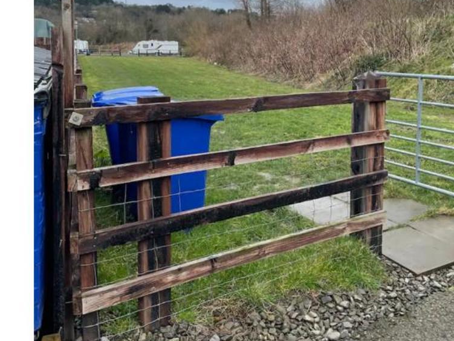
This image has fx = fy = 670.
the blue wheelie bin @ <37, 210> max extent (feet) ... 3.4
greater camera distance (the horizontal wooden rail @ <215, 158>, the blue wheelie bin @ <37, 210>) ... horizontal wooden rail
